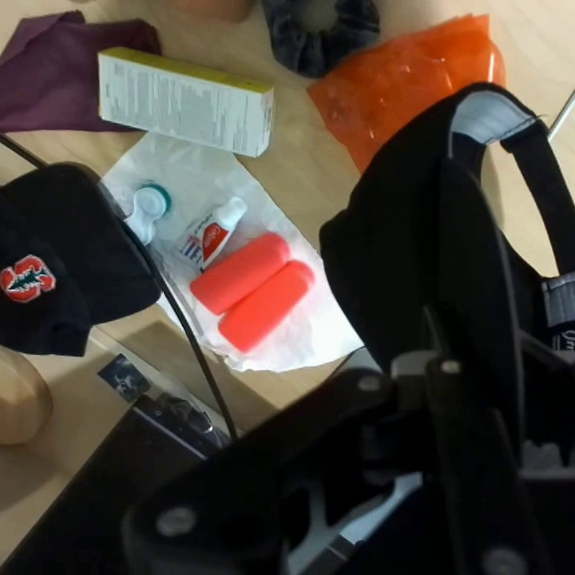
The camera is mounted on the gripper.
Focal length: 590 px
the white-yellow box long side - 13.6 centimetres.
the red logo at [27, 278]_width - 3.5 centimetres.
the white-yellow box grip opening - 5.6 centimetres.
